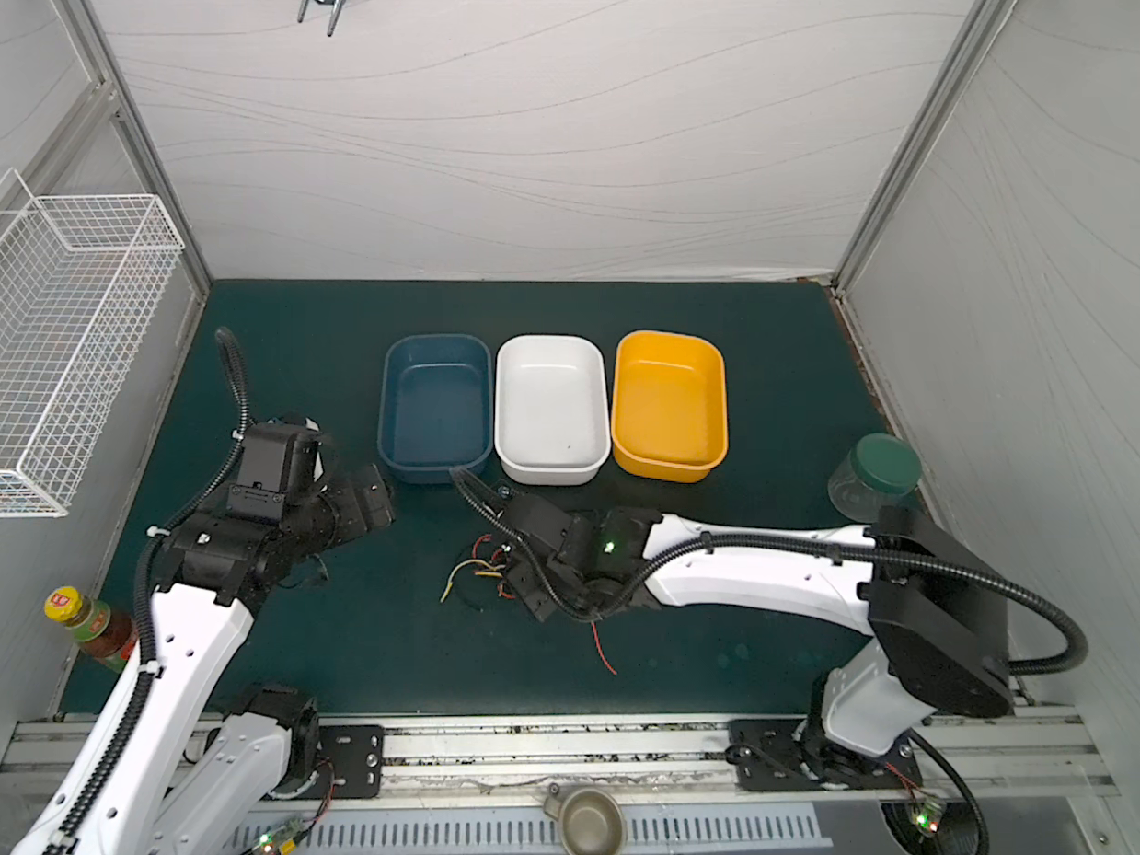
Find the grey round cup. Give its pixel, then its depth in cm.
(593, 830), 70.4 cm
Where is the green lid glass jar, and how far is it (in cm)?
(873, 478), 86.7 cm
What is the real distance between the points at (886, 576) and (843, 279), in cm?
88.7
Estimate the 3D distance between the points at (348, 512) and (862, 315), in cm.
102.3
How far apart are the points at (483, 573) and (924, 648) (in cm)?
52.8
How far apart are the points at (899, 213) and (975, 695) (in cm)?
89.0
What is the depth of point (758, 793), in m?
0.735
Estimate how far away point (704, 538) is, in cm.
53.7
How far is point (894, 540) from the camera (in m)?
0.465
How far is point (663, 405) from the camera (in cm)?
106.5
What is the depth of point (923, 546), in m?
0.462
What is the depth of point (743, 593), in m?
0.507
